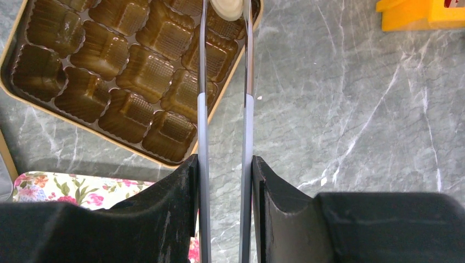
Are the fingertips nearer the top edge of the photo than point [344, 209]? Yes.
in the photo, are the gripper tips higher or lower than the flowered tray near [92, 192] The gripper tips are higher in the photo.
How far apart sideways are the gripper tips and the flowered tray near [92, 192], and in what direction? That's 16.4cm left.
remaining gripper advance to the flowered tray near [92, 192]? About 4.1cm.
